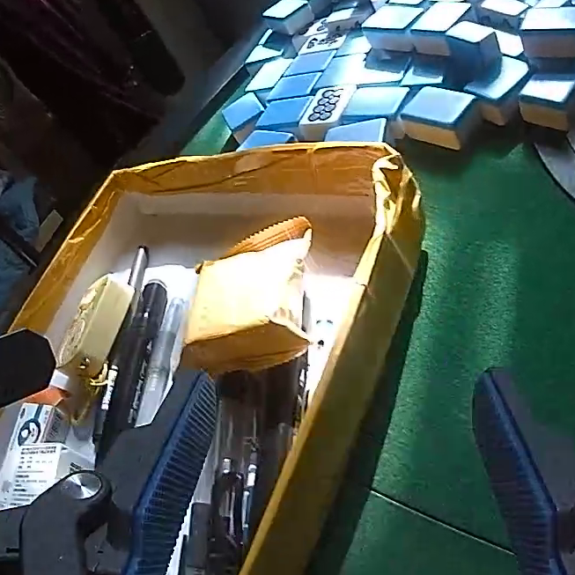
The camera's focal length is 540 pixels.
Query: Would sliding the orange packet at (x=252, y=305) rightward in the image start closing the horizontal gap to the yellow cartoon toy?
Result: no
Query: With x set to the yellow cartoon toy's center column, would img[:, :x] contain the orange packet at (x=252, y=305)'s center?
Result: no
